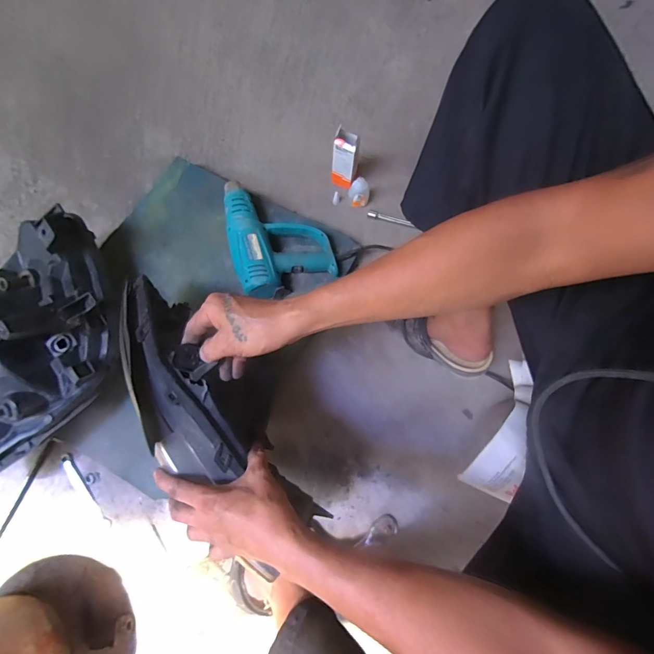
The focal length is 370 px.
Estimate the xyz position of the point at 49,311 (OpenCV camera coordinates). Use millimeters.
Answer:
(-420, -24, 557)

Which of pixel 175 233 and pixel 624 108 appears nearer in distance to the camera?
pixel 624 108

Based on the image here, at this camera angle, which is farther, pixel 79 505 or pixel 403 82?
pixel 403 82

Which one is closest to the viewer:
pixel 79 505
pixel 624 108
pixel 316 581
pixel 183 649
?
pixel 316 581

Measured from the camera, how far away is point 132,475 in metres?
0.62

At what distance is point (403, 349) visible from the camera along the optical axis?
719 millimetres

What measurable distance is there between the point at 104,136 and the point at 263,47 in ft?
1.45

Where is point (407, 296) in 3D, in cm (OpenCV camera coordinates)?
(7.5, -2.8, 34.1)

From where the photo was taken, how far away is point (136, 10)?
35.66 inches

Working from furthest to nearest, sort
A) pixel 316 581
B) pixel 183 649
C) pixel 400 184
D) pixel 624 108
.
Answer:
pixel 400 184 → pixel 183 649 → pixel 624 108 → pixel 316 581

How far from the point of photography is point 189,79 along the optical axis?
0.86 meters

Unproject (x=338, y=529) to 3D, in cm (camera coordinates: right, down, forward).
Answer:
(2.0, 35.3, 63.9)

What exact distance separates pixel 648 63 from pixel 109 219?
138.9 cm

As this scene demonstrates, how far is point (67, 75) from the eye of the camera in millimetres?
880

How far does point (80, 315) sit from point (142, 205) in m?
0.29

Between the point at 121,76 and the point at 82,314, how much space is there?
656mm

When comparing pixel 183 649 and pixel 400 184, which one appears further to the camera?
pixel 400 184

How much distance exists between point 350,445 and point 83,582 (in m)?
0.50

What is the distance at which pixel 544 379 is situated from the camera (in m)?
0.42

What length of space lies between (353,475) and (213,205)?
1.953 feet

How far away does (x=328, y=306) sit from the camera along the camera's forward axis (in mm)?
352

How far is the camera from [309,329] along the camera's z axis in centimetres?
36.3

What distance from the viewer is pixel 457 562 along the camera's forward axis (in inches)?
24.71
